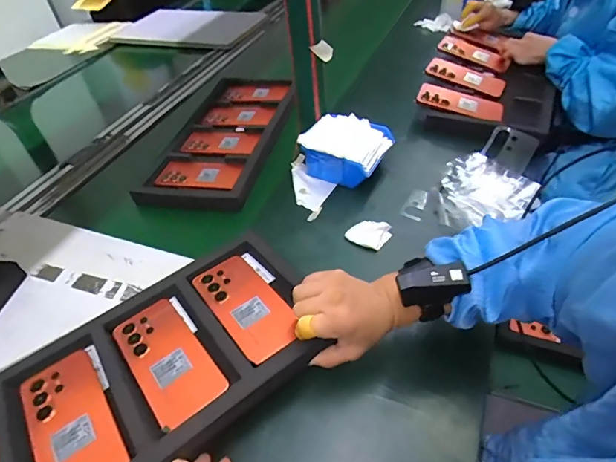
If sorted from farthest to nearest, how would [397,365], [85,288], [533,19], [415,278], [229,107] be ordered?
[533,19], [229,107], [85,288], [397,365], [415,278]

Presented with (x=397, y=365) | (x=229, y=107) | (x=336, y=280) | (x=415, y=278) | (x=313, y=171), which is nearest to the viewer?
(x=415, y=278)

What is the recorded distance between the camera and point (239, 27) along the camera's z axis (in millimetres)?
1513

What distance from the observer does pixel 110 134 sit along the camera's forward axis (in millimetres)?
939

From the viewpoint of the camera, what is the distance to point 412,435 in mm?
443

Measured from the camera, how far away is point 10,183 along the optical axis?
77.74 inches

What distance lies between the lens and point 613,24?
2.285 ft

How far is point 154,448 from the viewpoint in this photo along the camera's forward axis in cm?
39.5

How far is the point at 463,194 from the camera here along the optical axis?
0.69 meters

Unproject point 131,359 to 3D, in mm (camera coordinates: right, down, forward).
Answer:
(-203, 147, 474)

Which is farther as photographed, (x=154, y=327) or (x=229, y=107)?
(x=229, y=107)

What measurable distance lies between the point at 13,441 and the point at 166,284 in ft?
0.72

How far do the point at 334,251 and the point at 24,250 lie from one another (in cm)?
49.5

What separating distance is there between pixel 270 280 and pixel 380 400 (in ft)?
0.65

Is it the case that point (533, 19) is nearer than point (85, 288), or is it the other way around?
point (85, 288)

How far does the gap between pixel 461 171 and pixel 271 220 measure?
1.067ft

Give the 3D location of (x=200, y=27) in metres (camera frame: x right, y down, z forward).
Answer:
(-0.401, -0.757, 1.538)

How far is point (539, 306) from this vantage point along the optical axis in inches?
15.00

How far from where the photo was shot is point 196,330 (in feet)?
1.65

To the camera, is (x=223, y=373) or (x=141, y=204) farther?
(x=141, y=204)

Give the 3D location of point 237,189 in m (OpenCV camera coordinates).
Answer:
(-0.122, -0.071, 0.716)

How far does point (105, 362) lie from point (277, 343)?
0.20 meters

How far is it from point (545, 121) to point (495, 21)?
1.065 feet
